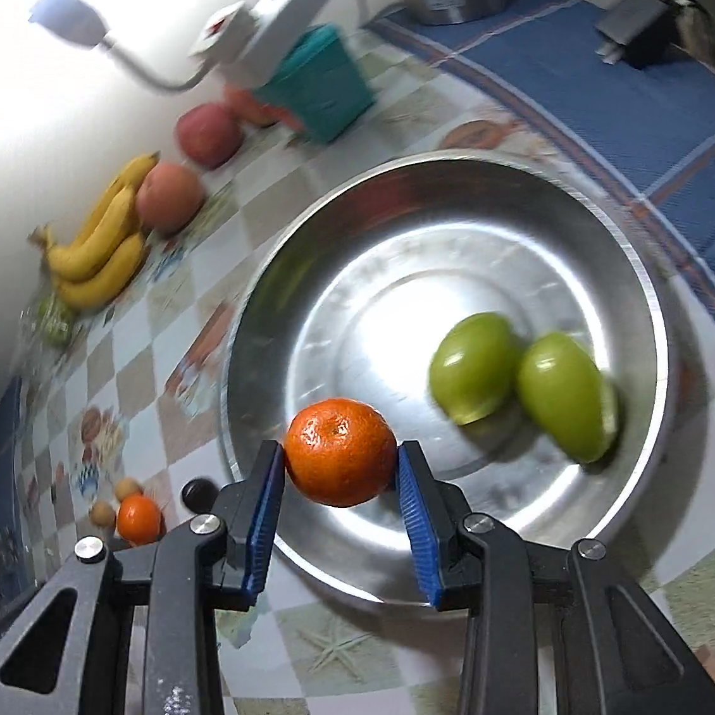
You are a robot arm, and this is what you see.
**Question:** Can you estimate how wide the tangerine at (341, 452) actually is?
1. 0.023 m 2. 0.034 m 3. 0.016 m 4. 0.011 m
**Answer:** 2.

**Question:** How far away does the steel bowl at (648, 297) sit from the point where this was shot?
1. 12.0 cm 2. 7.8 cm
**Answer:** 1.

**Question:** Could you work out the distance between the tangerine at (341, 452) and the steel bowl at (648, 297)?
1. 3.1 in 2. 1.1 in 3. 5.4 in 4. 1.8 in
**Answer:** 3.

